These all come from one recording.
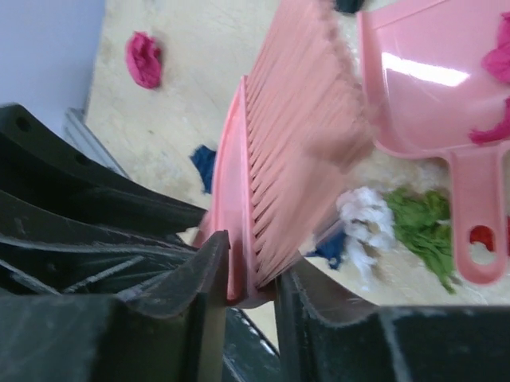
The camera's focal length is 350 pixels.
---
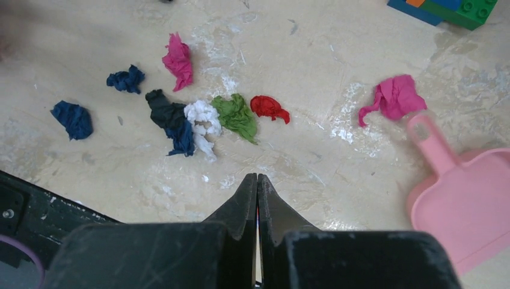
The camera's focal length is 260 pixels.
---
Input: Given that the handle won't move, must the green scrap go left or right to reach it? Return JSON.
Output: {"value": "right"}
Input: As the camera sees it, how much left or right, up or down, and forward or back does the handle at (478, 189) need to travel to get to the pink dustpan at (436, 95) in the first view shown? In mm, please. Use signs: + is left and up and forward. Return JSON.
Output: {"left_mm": 4, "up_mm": 68, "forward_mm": 41}
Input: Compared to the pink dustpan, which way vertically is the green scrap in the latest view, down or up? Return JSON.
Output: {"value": "up"}
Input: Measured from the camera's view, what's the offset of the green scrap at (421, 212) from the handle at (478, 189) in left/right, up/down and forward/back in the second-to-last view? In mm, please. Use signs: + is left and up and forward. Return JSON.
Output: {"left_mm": 16, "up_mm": -16, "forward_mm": 37}
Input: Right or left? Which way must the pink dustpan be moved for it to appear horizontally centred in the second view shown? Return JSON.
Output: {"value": "left"}
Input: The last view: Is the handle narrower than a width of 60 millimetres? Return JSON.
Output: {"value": true}
